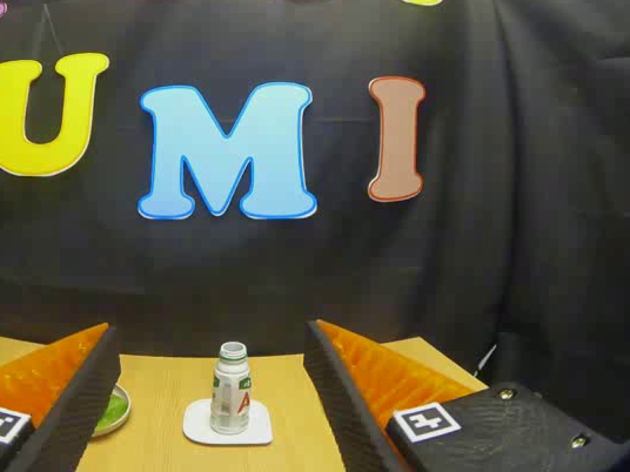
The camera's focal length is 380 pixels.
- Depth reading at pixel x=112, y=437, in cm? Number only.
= 45.7
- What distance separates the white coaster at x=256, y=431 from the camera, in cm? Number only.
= 54.5
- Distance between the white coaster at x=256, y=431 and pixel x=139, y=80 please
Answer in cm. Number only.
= 78.2
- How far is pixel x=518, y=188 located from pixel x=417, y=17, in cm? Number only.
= 55.0
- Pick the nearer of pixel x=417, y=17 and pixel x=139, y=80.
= pixel x=139, y=80
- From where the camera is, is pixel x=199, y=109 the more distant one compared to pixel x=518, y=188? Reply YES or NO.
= NO
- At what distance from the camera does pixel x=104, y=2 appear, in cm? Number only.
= 56.8
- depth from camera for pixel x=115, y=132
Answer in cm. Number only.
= 63.3
